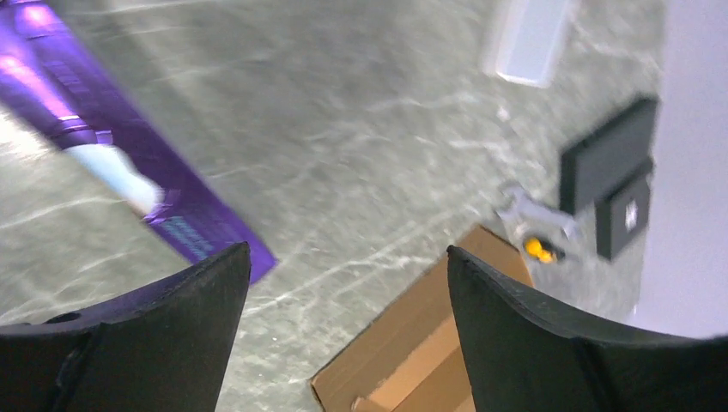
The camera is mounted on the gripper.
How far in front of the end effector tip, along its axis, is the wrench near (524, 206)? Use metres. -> Estimated 0.215 m.
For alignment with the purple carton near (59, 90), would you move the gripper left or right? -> Left!
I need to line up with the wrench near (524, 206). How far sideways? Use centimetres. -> Best guess: 20.5 cm right.
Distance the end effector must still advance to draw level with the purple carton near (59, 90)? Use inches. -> It's 2.2 in.
